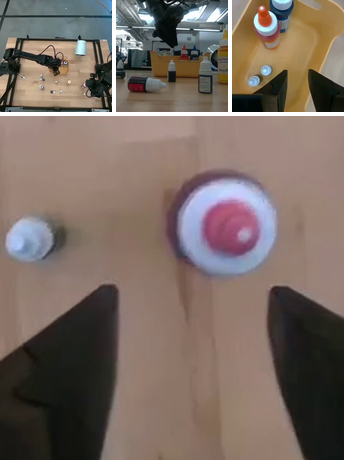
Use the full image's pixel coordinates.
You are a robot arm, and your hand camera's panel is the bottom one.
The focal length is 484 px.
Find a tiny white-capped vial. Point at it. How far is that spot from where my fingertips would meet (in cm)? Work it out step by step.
Where the fingertips would meet: at (205, 308), depth: about 10.9 cm
Tiny white-capped vial: at (28, 239), depth: about 19.3 cm
Ahead = object depth - fingertip depth = 19.3 - 10.9 = 8.4 cm
Right of the fingertips: about -6.2 cm
Down from the fingertips: about -1.4 cm
Total distance = sqrt(ahead^2 + right^2 + down^2) = sqrt(8.4^2 + (-6.2)^2 + (-1.4)^2) = 10.5 cm
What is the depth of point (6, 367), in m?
0.066
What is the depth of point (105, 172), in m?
0.228
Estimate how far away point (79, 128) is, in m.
0.227
